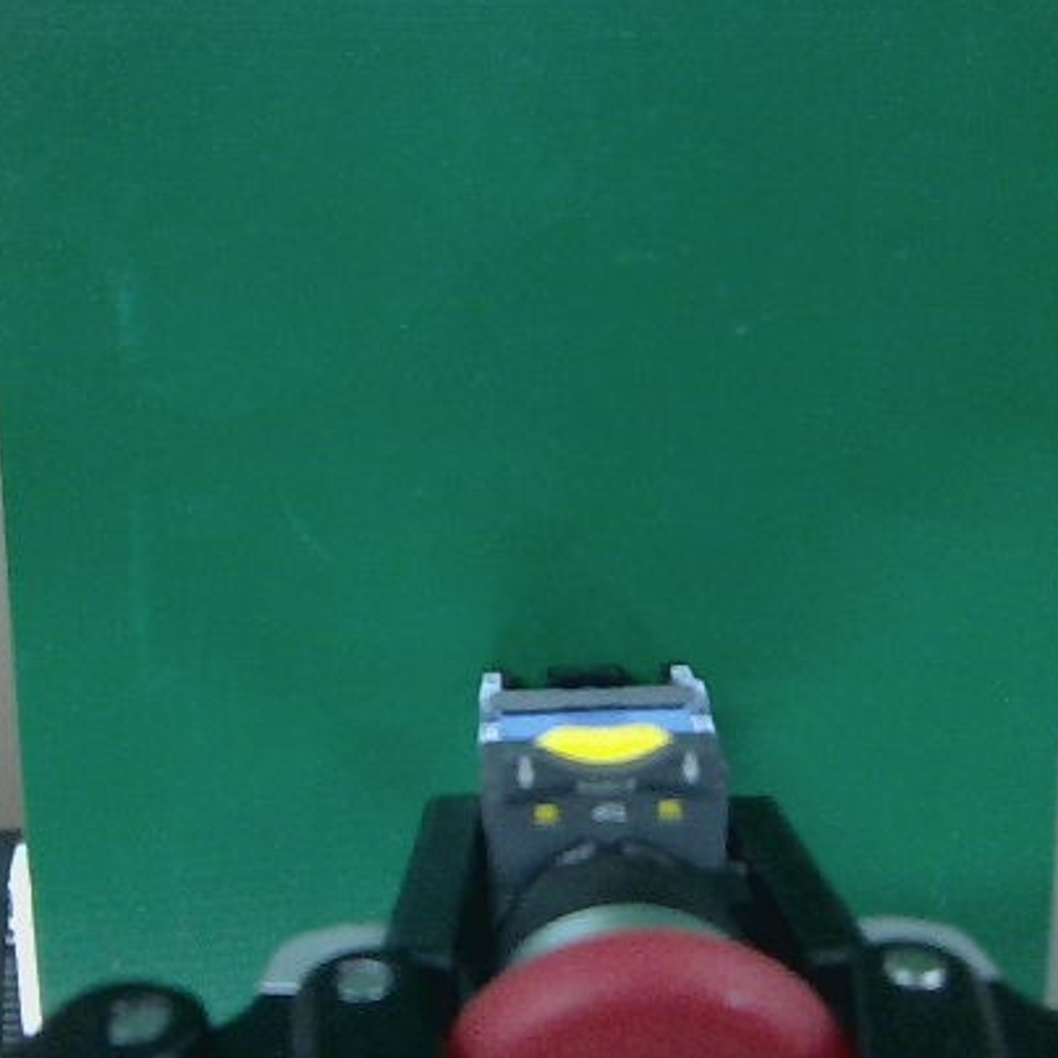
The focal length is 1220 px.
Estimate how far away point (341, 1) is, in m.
0.160
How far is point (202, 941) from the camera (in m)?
0.177
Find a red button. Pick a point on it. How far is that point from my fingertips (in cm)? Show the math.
Where the fingertips would meet: at (600, 868), depth ≈ 16.0 cm
Red button: at (642, 1012), depth ≈ 11.4 cm
Forward = object depth - fingertip depth = 11.4 - 16.0 = -4.6 cm
Right of the fingertips ≈ 0.1 cm
Down from the fingertips ≈ -0.3 cm
Distance = √(forward² + right² + down²) = √((-4.6)² + 0.1² + (-0.3)²) = 4.6 cm
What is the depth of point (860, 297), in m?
0.167
